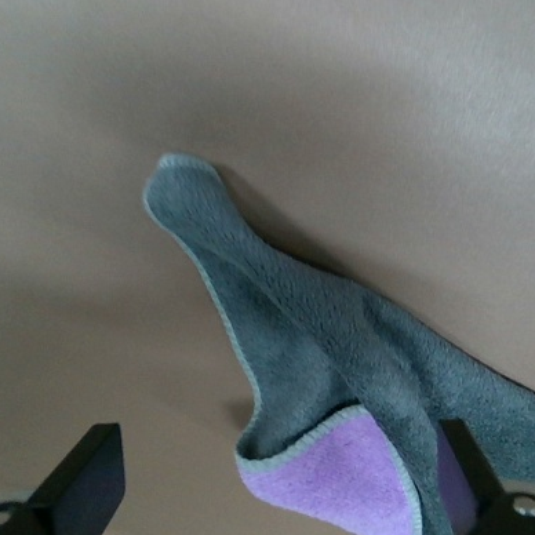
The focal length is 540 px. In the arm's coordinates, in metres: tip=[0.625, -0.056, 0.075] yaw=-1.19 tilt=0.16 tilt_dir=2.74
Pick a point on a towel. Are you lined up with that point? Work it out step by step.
Towel: at (356, 382)
Going straight down, the gripper lands at: (307, 342)
Offset right in the picture ≈ 0.021 m
Offset up in the picture ≈ -0.015 m
Picture right, in the arm's axes = (cos(yaw), sin(yaw)) = (cos(-1.19), sin(-1.19)) = (0.372, -0.928)
Picture up, in the arm's axes = (-sin(yaw), cos(yaw)) = (0.928, 0.372)
Move = offset right · picture right + offset up · picture up = 0.021 · (0.372, -0.928) + (-0.015) · (0.928, 0.372) = (-0.006, -0.025) m
New position = tip + move = (0.625, -0.056) + (-0.006, -0.025) = (0.619, -0.081) m
Distance to move = √((-0.006)² + (-0.025)²) = 0.026 m
Lined up (within 0.02 m)? 0.026 ≥ 0.02, so no
